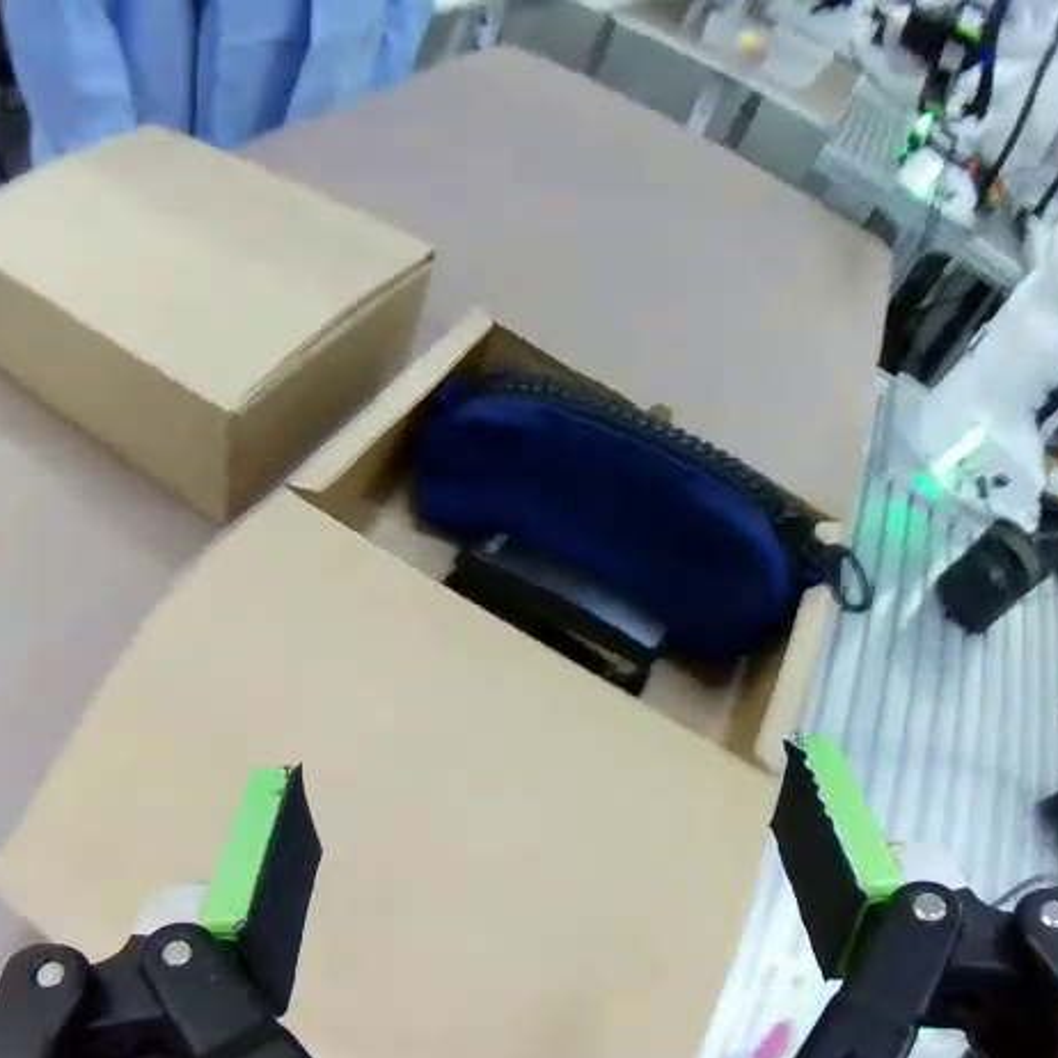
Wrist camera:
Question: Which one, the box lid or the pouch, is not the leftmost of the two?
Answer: the pouch

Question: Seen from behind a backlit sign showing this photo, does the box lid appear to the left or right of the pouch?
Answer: right

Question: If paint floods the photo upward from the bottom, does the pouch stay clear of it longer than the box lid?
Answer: yes

